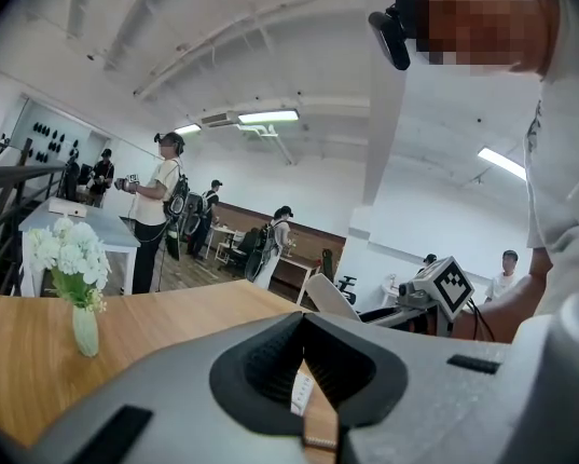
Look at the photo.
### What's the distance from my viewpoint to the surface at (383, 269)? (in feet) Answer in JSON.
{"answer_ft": 9.3}

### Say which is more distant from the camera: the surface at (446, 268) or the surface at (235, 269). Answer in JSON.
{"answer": "surface at (235, 269)"}

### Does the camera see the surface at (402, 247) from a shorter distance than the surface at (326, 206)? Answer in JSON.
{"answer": true}

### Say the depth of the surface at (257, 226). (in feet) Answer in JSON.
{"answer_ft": 13.0}

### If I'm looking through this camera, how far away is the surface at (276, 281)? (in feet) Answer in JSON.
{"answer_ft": 11.7}

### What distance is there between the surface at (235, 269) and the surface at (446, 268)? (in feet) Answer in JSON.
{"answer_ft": 12.2}

